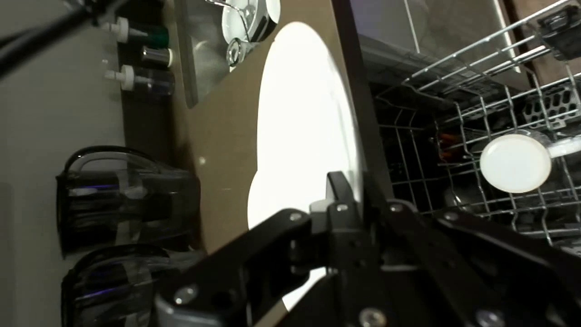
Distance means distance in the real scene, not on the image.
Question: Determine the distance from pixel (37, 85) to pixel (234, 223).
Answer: 0.578 meters

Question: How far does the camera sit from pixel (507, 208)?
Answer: 0.562 meters

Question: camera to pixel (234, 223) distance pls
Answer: 0.626 meters

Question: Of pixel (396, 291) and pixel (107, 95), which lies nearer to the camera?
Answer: pixel (396, 291)

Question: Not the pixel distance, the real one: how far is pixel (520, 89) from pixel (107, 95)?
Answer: 0.899 meters

